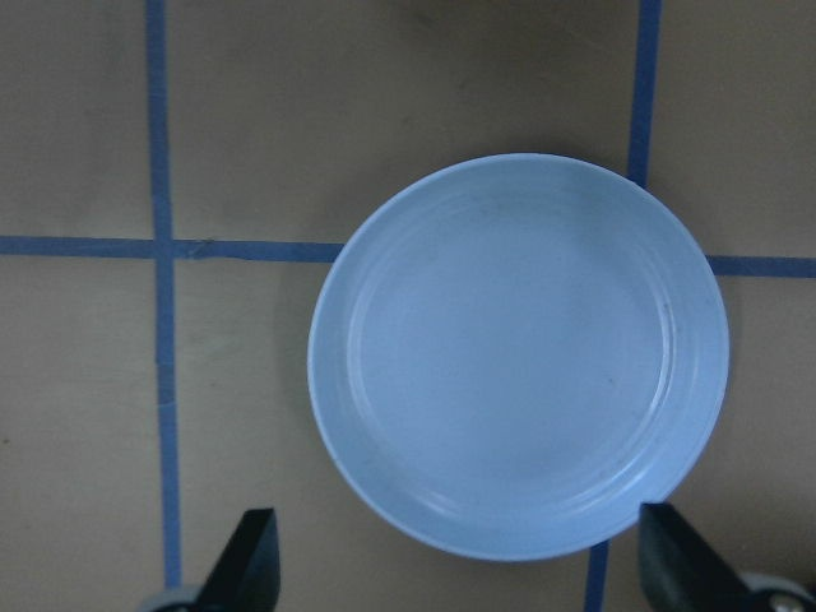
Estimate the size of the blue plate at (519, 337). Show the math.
Actual span ≈ 20.2 cm
Edges: (309, 357), (727, 357)
Apparent span = 727 - 309 = 418 px
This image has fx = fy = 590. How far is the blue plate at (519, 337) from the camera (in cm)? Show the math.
Distance = focal length × actual span / apparent span = 590 × 20.2 / 418 = 28.5 cm
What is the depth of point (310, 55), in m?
0.290
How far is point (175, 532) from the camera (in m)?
0.333
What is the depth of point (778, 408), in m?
0.307
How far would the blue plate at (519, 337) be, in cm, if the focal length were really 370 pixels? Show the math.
Distance = focal length × actual span / apparent span = 370 × 20.2 / 418 = 17.9 cm
